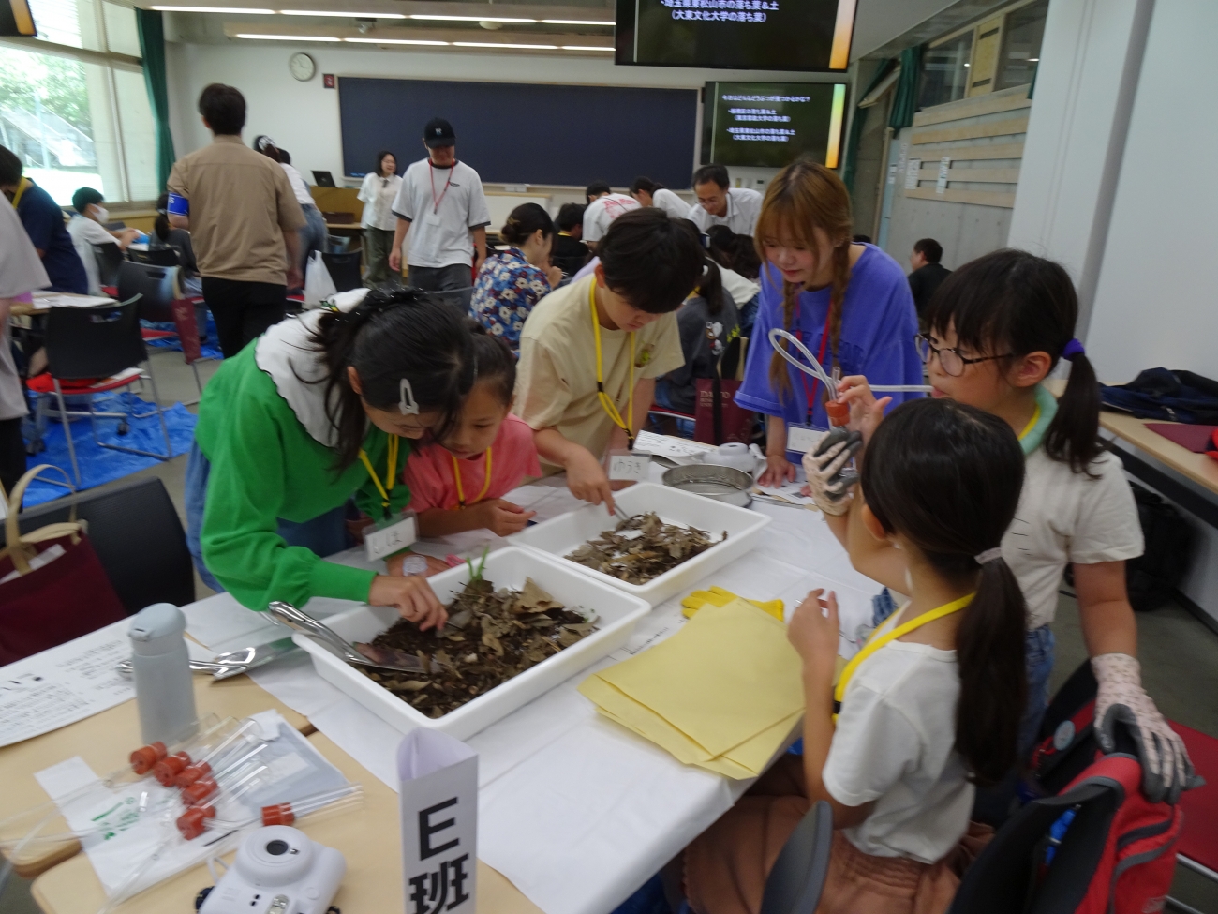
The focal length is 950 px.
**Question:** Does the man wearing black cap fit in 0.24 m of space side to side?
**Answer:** No.

